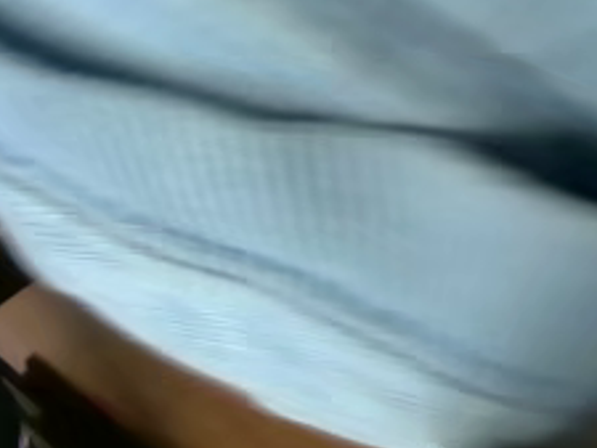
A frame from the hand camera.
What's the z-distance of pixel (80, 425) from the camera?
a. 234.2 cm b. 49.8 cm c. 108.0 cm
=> b.
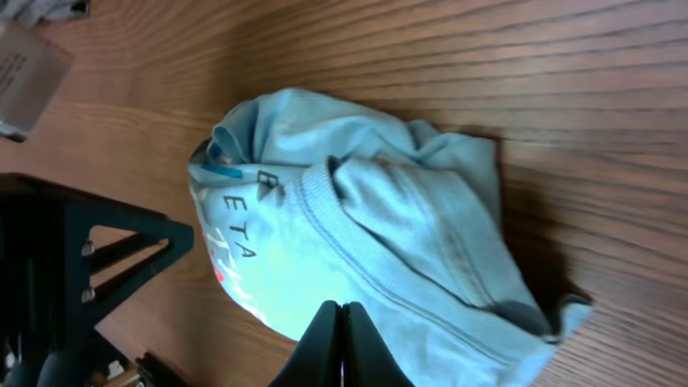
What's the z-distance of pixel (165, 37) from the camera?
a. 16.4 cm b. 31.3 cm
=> b.
